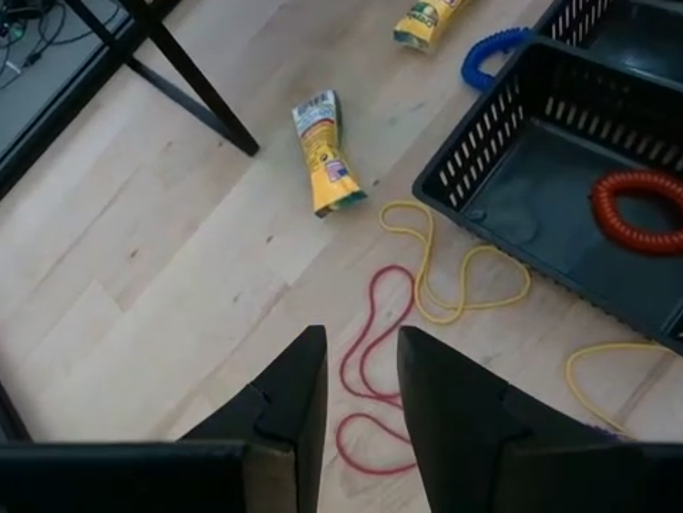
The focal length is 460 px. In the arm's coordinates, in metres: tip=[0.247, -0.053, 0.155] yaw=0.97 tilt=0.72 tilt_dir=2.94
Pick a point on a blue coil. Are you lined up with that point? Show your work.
Blue coil: pixel (498, 44)
Where the gripper would land if lowered straight down: (431, 379)
Offset right in the image ≈ 0.062 m
Offset up in the image ≈ 0.221 m
Image right, in the arm's axes = (cos(yaw), sin(yaw)) = (cos(0.97), sin(0.97)) = (0.565, 0.825)
Image up, in the arm's axes = (-sin(yaw), cos(yaw)) = (-0.825, 0.565)
Move = offset right · image right + offset up · image up = 0.062 · (0.565, 0.825) + 0.221 · (-0.825, 0.565) = (-0.147, 0.176) m
Target = tip + move = (0.247, -0.053) + (-0.147, 0.176) = (0.100, 0.123) m
Distance to move = √((-0.147)² + 0.176²) = 0.229 m
Lined up (within 0.02 m)? 0.229 ≥ 0.02, so no
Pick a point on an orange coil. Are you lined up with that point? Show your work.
Orange coil: pixel (631, 183)
Where the gripper would land if lowered straight down: (431, 379)
Offset right in the image ≈ 0.116 m
Offset up in the image ≈ 0.101 m
Image right, in the arm's axes = (cos(yaw), sin(yaw)) = (cos(0.97), sin(0.97)) = (0.565, 0.825)
Image up, in the arm's axes = (-sin(yaw), cos(yaw)) = (-0.825, 0.565)
Move = offset right · image right + offset up · image up = 0.116 · (0.565, 0.825) + 0.101 · (-0.825, 0.565) = (-0.018, 0.153) m
Target = tip + move = (0.247, -0.053) + (-0.018, 0.153) = (0.229, 0.100) m
Distance to move = √((-0.018)² + 0.153²) = 0.154 m
Lined up (within 0.02 m)? 0.154 ≥ 0.02, so no
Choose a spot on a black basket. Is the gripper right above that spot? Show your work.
Black basket: pixel (574, 121)
Where the gripper would land if lowered straight down: (431, 379)
Offset right in the image ≈ 0.095 m
Offset up in the image ≈ 0.146 m
Image right, in the arm's axes = (cos(yaw), sin(yaw)) = (cos(0.97), sin(0.97)) = (0.565, 0.825)
Image up, in the arm's axes = (-sin(yaw), cos(yaw)) = (-0.825, 0.565)
Move = offset right · image right + offset up · image up = 0.095 · (0.565, 0.825) + 0.146 · (-0.825, 0.565) = (-0.067, 0.161) m
Target = tip + move = (0.247, -0.053) + (-0.067, 0.161) = (0.180, 0.108) m
Distance to move = √((-0.067)² + 0.161²) = 0.174 m
Lined up (within 0.02 m)? 0.174 ≥ 0.02, so no
